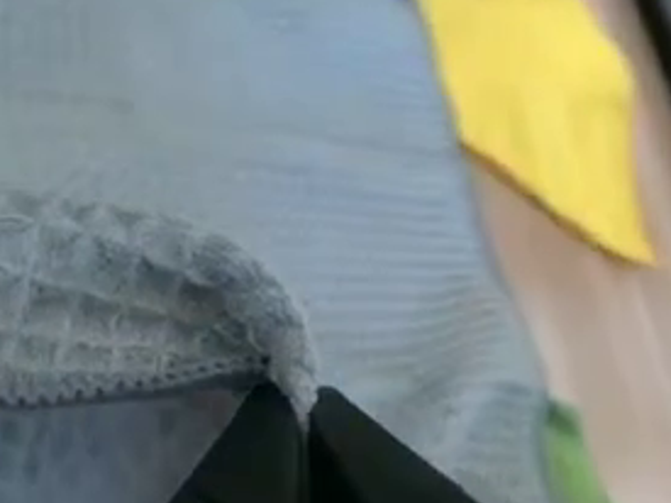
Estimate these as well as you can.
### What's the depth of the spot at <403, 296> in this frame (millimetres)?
267 millimetres

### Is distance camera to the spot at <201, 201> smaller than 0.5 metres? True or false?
True

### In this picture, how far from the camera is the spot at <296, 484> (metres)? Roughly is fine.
0.07 metres

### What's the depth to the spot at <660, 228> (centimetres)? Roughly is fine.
48 centimetres

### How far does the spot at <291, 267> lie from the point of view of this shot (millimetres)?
230 millimetres

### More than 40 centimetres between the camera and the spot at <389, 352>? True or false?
False

